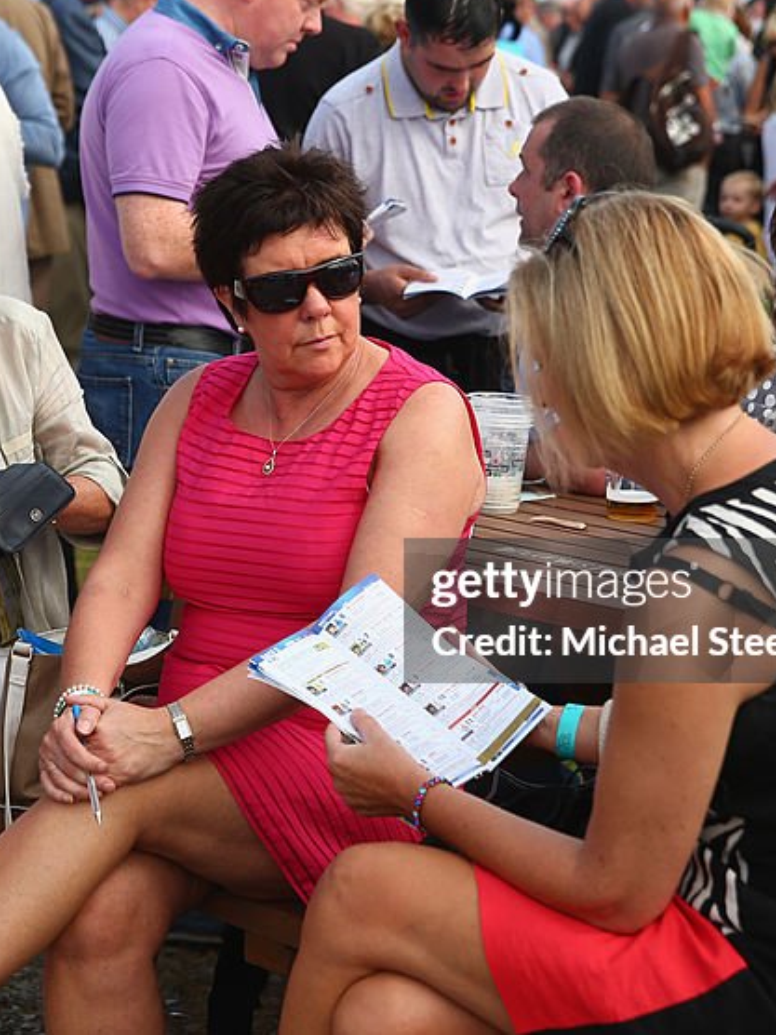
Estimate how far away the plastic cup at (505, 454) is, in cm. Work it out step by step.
Edge pixels: (497, 392), (512, 514)
True size ≈ 23.1 cm
Size in the image = √((512 - 497)² + (514 - 392)²) = 123 px
Focal length ≈ 1910 px
Distance = focal length · true size / size in the image = 1910 · 23.1 / 123 = 358.7 cm
